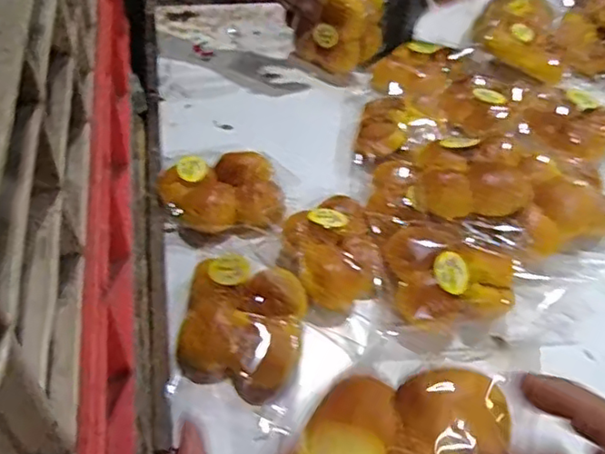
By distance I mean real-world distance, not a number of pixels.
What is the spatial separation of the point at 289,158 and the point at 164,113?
0.187m

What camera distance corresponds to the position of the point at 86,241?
305 millimetres

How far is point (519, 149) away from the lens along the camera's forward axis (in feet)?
2.165

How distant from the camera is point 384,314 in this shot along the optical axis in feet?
1.907

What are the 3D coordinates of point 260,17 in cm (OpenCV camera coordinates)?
(-6.8, -33.8, 98.7)

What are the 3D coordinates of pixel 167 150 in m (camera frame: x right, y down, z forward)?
(-0.162, -0.092, 0.733)

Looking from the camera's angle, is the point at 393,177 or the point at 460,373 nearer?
the point at 460,373

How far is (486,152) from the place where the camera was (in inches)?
25.60

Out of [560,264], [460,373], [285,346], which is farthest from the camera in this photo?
[560,264]

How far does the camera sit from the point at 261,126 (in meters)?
0.783

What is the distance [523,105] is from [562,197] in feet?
0.628

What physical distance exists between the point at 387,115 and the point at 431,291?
0.261 meters

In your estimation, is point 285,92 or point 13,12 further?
point 285,92

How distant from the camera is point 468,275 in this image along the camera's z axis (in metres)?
0.564

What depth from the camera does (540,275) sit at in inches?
24.18

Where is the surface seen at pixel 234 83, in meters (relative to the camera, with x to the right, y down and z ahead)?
(-0.093, -0.197, 0.844)

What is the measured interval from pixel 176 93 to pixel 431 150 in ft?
1.177

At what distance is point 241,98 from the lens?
82.4cm

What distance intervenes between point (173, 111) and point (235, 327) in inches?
14.18

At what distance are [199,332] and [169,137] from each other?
303 mm

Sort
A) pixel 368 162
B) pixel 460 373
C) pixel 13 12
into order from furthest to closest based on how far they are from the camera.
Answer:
pixel 368 162
pixel 460 373
pixel 13 12

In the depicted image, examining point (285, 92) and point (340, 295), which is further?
point (285, 92)

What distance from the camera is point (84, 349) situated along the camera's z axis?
27.0 centimetres
